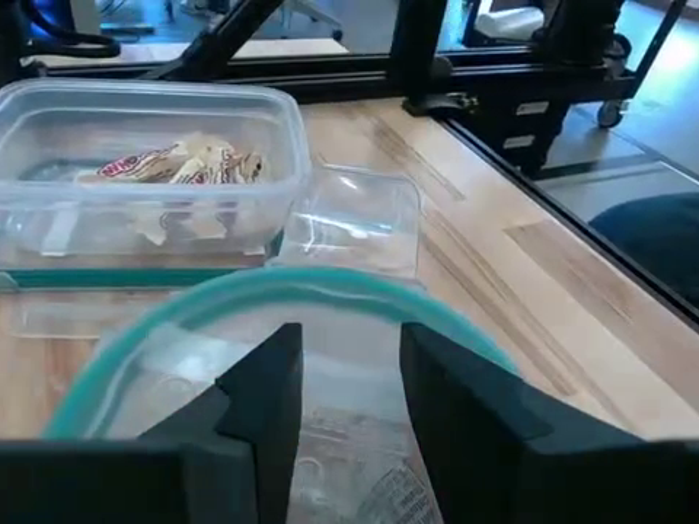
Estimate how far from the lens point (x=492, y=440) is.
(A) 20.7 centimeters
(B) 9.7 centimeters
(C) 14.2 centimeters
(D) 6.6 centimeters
D
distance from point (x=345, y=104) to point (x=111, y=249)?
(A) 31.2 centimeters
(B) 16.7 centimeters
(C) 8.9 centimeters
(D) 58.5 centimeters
A
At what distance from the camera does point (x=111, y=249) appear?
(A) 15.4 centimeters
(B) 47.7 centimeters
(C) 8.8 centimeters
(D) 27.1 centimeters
D
